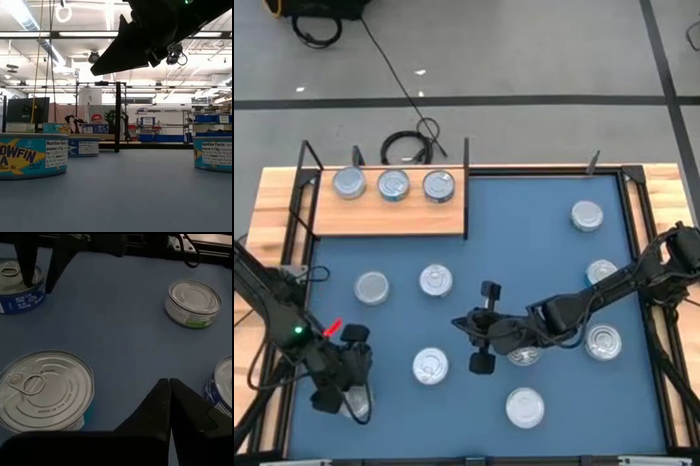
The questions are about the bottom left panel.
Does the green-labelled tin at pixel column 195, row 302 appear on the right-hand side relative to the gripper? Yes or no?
yes
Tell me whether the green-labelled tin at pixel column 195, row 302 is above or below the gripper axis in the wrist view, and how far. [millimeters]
up 13 mm
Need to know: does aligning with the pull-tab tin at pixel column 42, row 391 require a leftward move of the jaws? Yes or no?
yes
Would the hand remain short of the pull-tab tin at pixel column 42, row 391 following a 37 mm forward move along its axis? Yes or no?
yes
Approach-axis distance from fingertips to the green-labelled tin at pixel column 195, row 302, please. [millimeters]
225 mm
